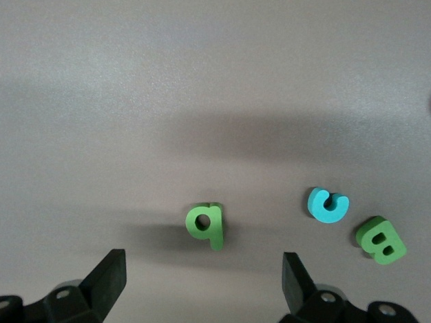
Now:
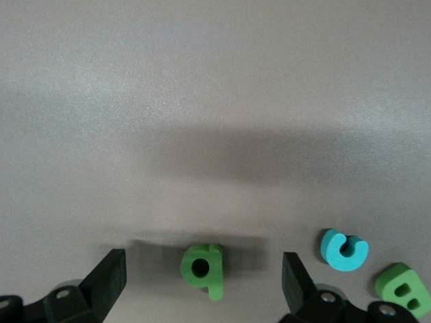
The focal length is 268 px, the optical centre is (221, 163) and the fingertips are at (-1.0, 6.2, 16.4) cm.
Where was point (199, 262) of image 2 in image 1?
[201, 216]
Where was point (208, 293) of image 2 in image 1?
[210, 244]
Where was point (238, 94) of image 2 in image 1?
[237, 84]
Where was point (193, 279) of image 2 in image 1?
[196, 232]
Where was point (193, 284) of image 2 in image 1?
[197, 236]
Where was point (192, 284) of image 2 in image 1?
[196, 236]
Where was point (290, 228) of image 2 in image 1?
[281, 188]
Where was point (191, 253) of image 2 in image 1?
[194, 210]
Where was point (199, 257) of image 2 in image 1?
[201, 213]
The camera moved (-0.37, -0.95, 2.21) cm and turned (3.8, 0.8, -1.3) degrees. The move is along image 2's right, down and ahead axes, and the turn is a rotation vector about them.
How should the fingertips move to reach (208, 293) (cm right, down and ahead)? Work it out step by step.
Match in image 1: (210, 244)
Lens distortion: small
Without the rotation = (210, 244) rotated by (-3.8, -0.8, 1.3) degrees = (204, 264)
Parallax in y = 264 - 293 = -29 px
Pixels from centre = 264 - 163 = 101 px
Depth = (focal length * move down - pixels from centre * move ahead) / parallax = (268 * (-0.95) - 101 * 2.21) / (-29) = (-254.6 - 223.21) / (-29) = -477.81 / (-29) = 16.5 cm
Right of the camera = (x - centre x) * depth / focal length = (208 - 221) * 16.5 / 268 = -0.8 cm
Down from the camera = (y - centre y) * depth / focal length = (293 - 163) * 16.5 / 268 = 8.0 cm
From the fingertips = (right, down, depth) - fingertips = (-0.8, 8.0, 16.5) - (-1.0, 6.2, 16.4) = (0.2, 1.8, 0.1) cm
Between the fingers? no
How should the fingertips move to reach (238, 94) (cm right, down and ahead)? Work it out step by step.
Match in image 1: (237, 84)
Lens distortion: small
Without the rotation = (237, 84) rotated by (-3.8, -0.8, 1.3) degrees = (235, 103)
Parallax in y = 103 - 94 = 9 px, too small to triangulate
Depth ~ 14.7 cm
Right of the camera = (x - centre x) * depth / focal length = (238 - 221) * 14.7 / 268 = 0.9 cm
Down from the camera = (y - centre y) * depth / focal length = (94 - 163) * 14.7 / 268 = -3.8 cm
From the fingertips = (right, down, depth) - fingertips = (0.9, -3.8, 14.7) - (-1.0, 6.2, 16.4) = (1.9, -10.0, -1.7) cm
Between the fingers? no
